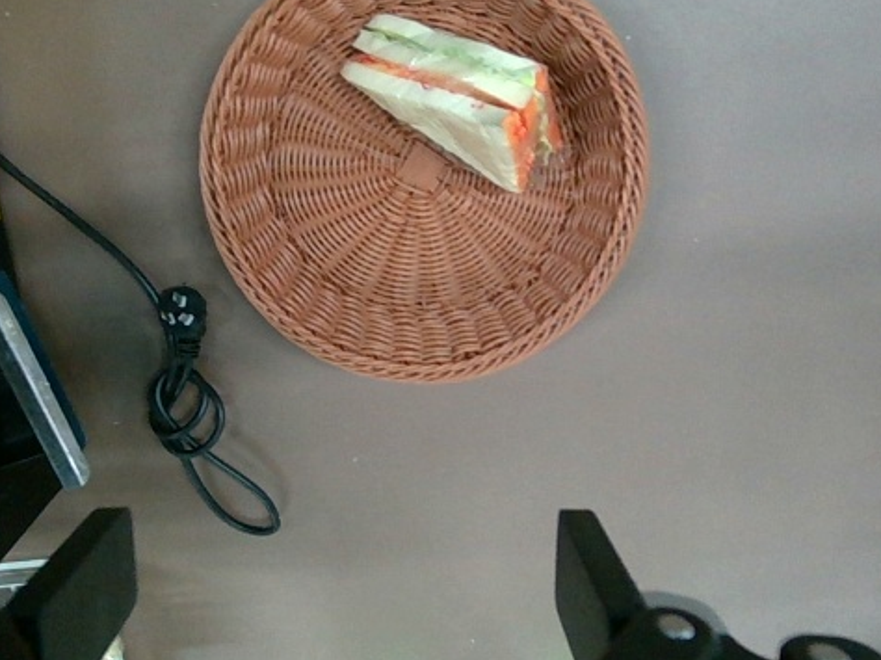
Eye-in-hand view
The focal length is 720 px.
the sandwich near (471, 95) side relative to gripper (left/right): right
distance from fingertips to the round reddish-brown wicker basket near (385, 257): 37.6 centimeters
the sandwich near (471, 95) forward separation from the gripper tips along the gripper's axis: 25.8 centimeters
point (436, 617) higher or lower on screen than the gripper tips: lower
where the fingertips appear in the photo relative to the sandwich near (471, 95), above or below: below
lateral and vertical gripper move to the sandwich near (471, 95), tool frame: 5.0 centimeters to the right; 11.9 centimeters up
